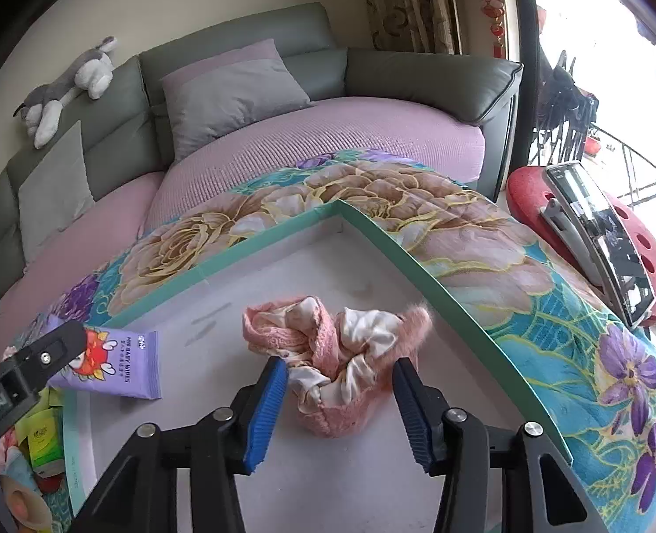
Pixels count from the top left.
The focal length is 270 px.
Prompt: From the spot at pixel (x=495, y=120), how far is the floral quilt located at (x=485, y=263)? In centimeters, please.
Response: ~65.4 cm

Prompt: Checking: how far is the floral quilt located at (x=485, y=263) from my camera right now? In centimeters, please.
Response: Somewhere near 16.3 cm.

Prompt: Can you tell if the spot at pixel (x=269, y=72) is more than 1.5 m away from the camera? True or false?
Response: False

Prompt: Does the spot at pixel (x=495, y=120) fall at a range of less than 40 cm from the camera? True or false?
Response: False

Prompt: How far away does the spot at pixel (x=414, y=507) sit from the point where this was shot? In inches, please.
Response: Looks like 3.3 in.

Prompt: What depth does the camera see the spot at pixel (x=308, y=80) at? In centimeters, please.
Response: That's 82.1 cm.

